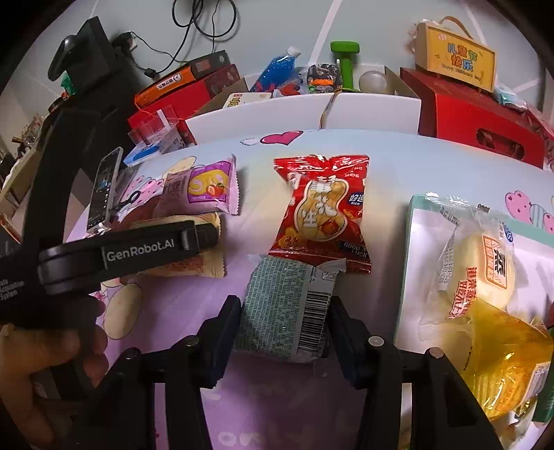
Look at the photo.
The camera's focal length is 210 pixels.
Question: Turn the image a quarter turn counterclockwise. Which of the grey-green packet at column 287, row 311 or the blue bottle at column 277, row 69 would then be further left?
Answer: The blue bottle.

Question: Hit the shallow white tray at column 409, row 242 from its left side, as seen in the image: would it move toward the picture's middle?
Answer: No.

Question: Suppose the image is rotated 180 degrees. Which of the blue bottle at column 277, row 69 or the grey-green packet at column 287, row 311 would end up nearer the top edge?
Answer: The grey-green packet.

